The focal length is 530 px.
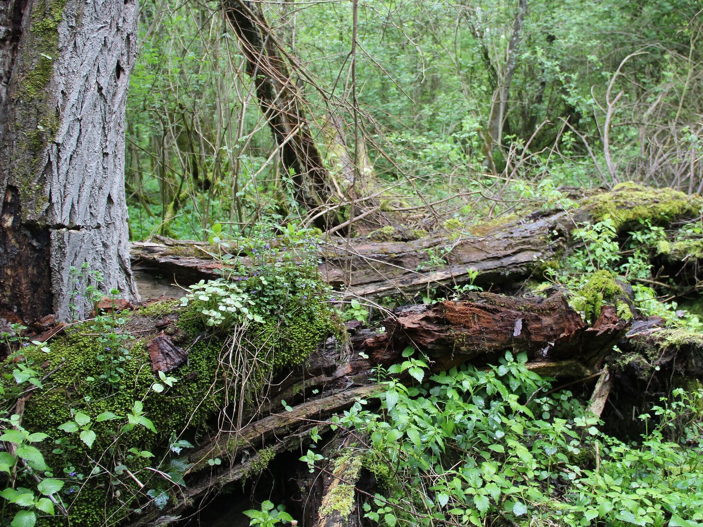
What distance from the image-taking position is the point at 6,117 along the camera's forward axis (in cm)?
281

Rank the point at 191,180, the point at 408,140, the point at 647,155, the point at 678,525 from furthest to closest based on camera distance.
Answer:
1. the point at 647,155
2. the point at 408,140
3. the point at 191,180
4. the point at 678,525

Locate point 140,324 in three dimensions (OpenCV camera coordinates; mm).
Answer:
(-1085, 315, 2798)

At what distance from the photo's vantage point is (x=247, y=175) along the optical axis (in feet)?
17.2

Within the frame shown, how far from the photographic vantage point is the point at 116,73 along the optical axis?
316 cm

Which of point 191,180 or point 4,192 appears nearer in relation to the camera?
point 4,192

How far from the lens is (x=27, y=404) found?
2296 millimetres

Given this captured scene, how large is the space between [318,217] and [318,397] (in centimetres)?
259

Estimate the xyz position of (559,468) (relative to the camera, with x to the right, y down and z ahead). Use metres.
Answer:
(1.23, 1.22, 3.08)

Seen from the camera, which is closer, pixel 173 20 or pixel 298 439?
pixel 298 439

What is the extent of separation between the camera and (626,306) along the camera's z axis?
377 centimetres

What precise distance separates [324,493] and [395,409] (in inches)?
20.9

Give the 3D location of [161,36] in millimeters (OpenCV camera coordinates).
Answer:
(-2122, -2548, 6063)

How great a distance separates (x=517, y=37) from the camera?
433 inches

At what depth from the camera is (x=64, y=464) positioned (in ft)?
7.26

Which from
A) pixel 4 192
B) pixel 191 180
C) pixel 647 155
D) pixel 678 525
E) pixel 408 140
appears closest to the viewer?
pixel 678 525

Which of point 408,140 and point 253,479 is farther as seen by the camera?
point 408,140

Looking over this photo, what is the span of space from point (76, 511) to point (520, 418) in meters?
2.19

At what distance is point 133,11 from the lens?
3239 mm

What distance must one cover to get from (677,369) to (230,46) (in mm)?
4608

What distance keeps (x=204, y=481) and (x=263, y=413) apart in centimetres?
43

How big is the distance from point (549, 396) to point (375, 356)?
131 centimetres

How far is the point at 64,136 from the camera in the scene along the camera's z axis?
9.47 feet
